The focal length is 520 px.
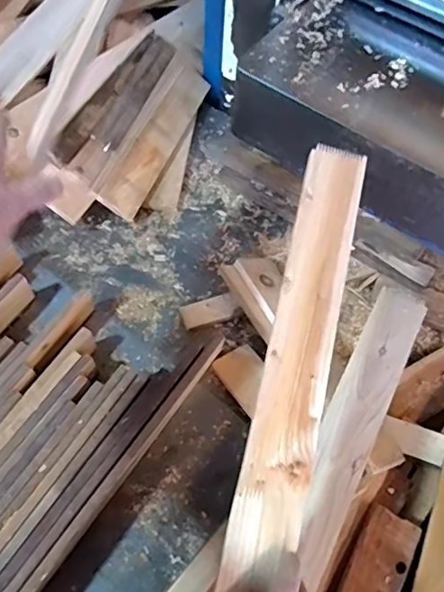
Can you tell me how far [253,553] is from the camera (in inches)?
18.47

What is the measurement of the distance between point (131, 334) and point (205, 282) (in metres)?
0.151

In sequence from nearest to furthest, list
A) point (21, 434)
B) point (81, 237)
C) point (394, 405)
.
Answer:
1. point (21, 434)
2. point (394, 405)
3. point (81, 237)

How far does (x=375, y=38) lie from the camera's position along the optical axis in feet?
2.540

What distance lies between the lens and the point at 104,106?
0.920 meters

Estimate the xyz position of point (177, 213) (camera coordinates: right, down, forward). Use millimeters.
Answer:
(-80, -146, 925)

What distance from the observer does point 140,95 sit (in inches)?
38.00

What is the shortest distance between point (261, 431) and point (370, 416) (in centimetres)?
20.8

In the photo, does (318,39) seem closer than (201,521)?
No

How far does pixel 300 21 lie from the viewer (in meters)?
0.781

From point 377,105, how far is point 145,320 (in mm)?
454

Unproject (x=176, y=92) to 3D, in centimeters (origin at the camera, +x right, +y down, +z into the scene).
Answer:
(-8.6, -37.9, 98.4)

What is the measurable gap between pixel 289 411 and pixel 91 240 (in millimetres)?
521

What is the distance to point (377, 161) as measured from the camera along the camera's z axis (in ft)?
2.248

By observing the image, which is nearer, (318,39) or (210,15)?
(318,39)

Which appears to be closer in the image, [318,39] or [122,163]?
[318,39]

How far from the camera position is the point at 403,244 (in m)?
0.872

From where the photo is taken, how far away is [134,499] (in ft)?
2.247

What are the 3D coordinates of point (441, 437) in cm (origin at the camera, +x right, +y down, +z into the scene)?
(29.2, 18.9, 68.5)

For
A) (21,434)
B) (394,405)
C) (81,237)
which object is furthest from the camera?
(81,237)

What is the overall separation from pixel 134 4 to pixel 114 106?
29.9cm

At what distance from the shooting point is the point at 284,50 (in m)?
0.750

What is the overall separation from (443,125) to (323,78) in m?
0.173
